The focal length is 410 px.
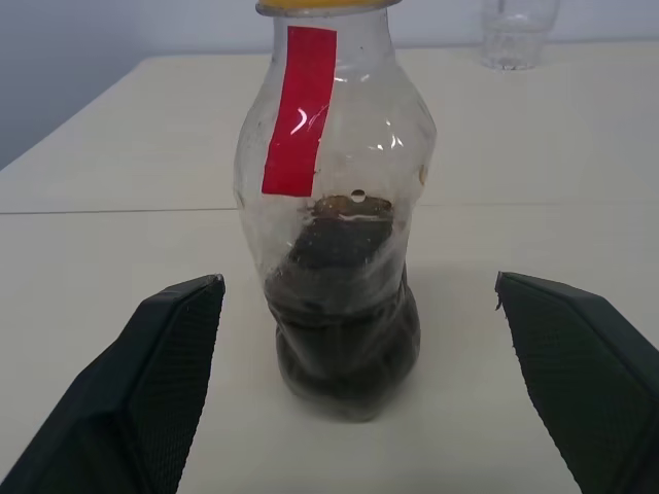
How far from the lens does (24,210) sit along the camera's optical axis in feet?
0.97

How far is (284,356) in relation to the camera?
157 millimetres

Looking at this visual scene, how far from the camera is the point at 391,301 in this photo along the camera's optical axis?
0.14 metres

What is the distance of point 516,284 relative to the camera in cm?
9.2

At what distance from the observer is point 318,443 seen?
15.2 centimetres

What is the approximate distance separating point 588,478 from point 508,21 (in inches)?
19.87

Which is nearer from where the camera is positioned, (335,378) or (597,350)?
(597,350)

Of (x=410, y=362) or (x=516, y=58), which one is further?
(x=516, y=58)

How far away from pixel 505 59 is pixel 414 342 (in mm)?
429

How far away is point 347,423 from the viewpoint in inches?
6.22

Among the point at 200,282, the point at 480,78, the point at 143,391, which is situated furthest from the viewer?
the point at 480,78

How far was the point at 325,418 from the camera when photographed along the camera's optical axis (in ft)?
0.52

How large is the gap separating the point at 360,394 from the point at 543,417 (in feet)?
0.26

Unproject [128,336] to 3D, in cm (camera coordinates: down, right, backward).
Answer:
(1.4, -3.3, -6.7)

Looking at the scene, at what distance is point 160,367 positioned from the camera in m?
0.07

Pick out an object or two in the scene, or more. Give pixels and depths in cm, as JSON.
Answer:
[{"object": "dark drink", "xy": [342, 319], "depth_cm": 13.0}]

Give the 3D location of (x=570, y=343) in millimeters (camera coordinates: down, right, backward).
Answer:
(17, 44, -72)
